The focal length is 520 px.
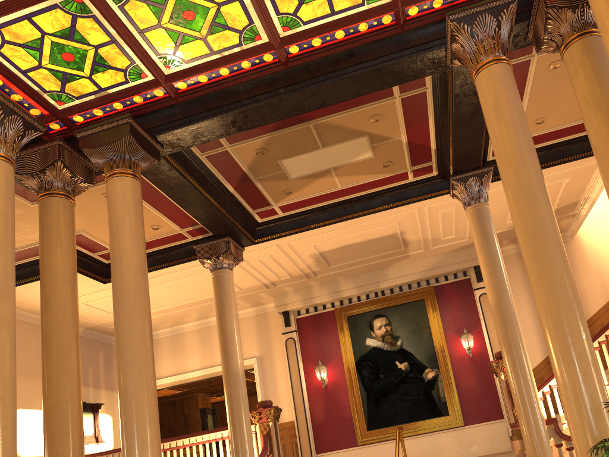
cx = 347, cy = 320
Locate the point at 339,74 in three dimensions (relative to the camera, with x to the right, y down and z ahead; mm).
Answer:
(-92, -2590, 5434)

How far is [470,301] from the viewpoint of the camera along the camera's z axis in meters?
12.5

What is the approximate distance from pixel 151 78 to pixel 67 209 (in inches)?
65.4

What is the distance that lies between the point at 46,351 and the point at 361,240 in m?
6.83

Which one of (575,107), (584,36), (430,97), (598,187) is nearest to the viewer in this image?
(584,36)

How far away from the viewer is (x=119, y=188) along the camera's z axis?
540 centimetres

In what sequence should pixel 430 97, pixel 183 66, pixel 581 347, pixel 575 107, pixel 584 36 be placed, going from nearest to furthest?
pixel 581 347
pixel 584 36
pixel 183 66
pixel 430 97
pixel 575 107

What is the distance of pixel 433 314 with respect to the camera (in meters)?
12.6

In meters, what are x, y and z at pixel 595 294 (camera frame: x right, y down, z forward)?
(5.89, -0.62, 12.18)

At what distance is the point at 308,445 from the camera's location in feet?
40.9

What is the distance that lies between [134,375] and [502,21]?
15.6 feet

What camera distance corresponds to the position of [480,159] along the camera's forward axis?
7.61 m

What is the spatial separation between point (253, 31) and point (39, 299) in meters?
8.20

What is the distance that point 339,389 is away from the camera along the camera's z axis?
41.7 feet

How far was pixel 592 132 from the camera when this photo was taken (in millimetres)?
4593

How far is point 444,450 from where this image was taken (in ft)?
39.0

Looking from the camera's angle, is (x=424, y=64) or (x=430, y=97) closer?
(x=424, y=64)

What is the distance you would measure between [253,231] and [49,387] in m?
4.65

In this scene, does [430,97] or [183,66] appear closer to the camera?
[183,66]

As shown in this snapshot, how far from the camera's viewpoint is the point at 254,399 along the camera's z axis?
18987 mm

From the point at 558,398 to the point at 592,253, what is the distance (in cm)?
558

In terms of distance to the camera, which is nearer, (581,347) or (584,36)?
(581,347)

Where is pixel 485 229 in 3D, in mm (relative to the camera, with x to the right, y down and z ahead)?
(2087, -1360, 7758)
